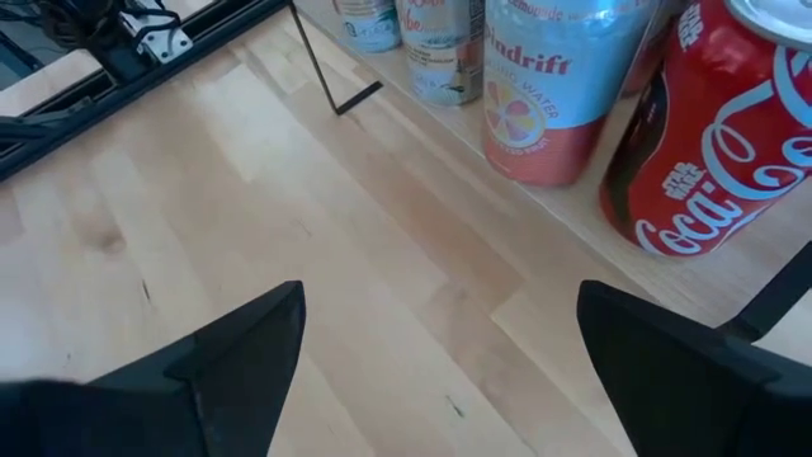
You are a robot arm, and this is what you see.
Input: If the image is revealed gradually from the bottom up, which of the slim white canned beverage at x=373, y=42 or the red Coca-Cola can at x=712, y=159 appears first?
A. the red Coca-Cola can B. the slim white canned beverage
Output: A.
Input: Which direction of camera yaw, right or left, would take the red Coca-Cola can at x=712, y=159 farther from the middle of the image?
A. left B. right
Output: A.
Input: If the camera image is displayed rotated a half-turn, which side, right or left, would the slim white canned beverage at x=373, y=42 be on relative to the red Coca-Cola can at x=712, y=159?
A. right B. left
Output: A.
